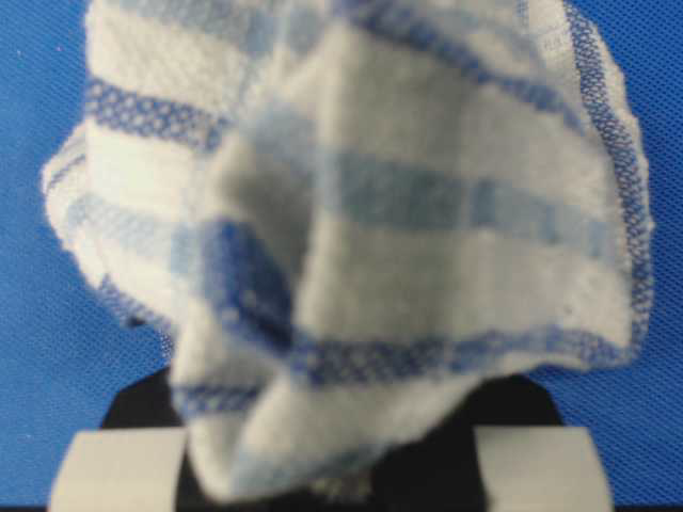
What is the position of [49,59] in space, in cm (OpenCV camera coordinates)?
(-7.8, -5.7, 18.8)

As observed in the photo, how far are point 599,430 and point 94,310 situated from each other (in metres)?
0.141

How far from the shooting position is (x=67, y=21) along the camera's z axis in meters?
0.188

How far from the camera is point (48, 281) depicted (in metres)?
0.189

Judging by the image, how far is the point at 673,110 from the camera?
176 mm

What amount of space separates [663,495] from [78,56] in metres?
0.197

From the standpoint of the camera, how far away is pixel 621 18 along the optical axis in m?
0.176

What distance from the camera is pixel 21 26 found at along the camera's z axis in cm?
18.8

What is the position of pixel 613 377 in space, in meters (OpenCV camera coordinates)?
(0.074, 0.029, 0.186)

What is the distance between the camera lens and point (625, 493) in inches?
7.30

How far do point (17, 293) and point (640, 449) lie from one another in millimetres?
174

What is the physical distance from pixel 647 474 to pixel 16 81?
0.658ft

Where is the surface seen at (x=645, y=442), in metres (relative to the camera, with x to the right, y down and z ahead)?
(0.082, 0.047, 0.186)

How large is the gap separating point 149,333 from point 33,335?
3.1cm

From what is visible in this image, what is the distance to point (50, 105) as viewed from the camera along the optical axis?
0.618ft

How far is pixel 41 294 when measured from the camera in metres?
0.189

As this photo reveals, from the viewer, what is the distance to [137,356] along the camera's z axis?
0.190 metres

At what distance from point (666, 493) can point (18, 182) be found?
0.194 metres
